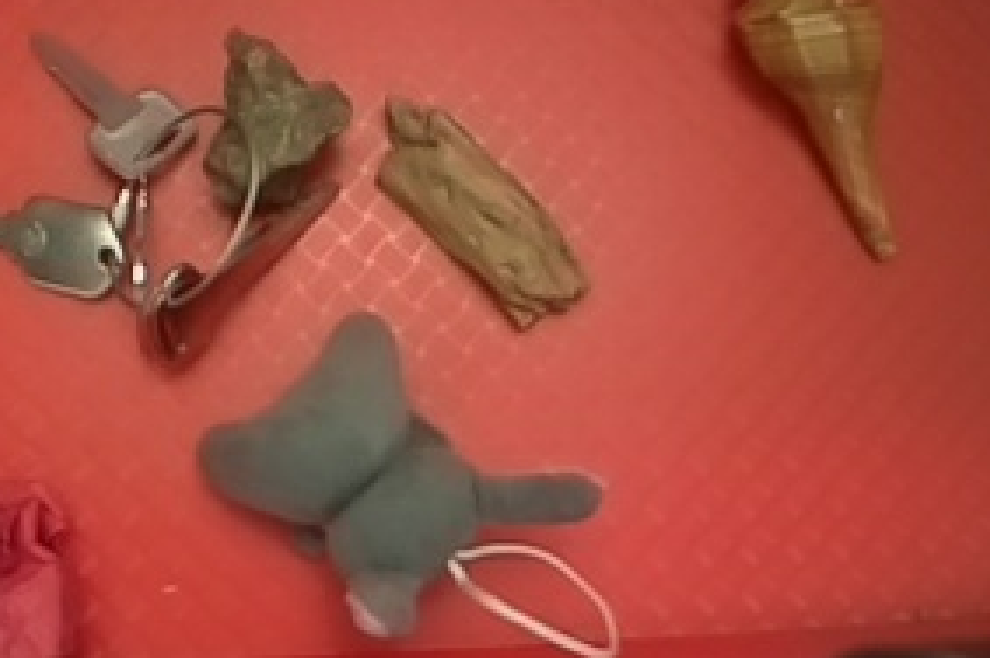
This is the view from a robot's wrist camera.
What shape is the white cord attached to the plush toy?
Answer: A loop
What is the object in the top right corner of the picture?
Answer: A seashell
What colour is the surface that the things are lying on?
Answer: Red
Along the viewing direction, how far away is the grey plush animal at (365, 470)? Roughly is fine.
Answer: Looks like 26cm.
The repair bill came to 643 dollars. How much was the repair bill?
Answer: 643 dollars
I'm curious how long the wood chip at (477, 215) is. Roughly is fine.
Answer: It's 6cm long.
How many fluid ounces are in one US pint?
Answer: 16 fluid ounces
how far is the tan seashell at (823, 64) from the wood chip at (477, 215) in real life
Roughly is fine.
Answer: About 9cm apart.
